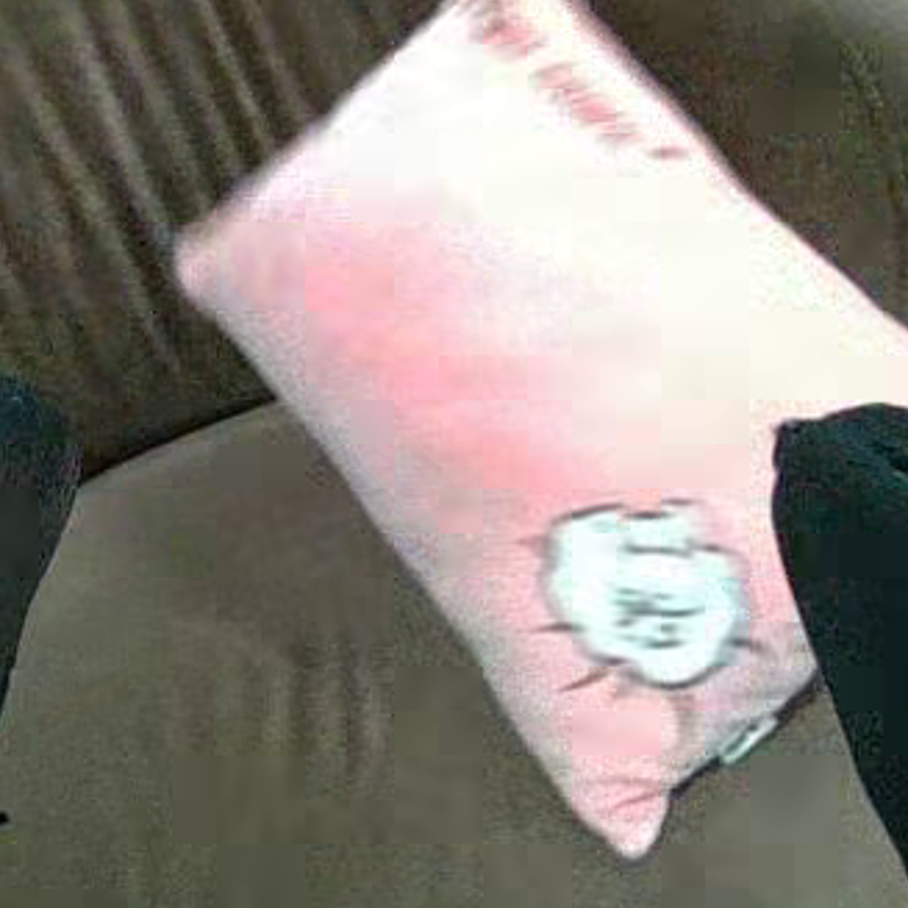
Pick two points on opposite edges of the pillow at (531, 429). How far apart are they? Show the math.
Physical size ≈ 24.8 cm
Edges: (391, 543), (784, 225)
Size in pixels = √((784 - 391)² + (543 - 225)²) = 506 px
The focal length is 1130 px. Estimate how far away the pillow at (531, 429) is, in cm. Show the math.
Depth = focal length × physical size / size in pixels = 1130 × 24.8 / 506 = 55.4 cm
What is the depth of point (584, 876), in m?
0.477
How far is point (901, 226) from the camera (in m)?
0.549
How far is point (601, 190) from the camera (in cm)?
54.2
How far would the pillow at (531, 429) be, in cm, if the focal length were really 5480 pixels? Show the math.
Depth = focal length × physical size / size in pixels = 5480 × 24.8 / 506 = 268.6 cm
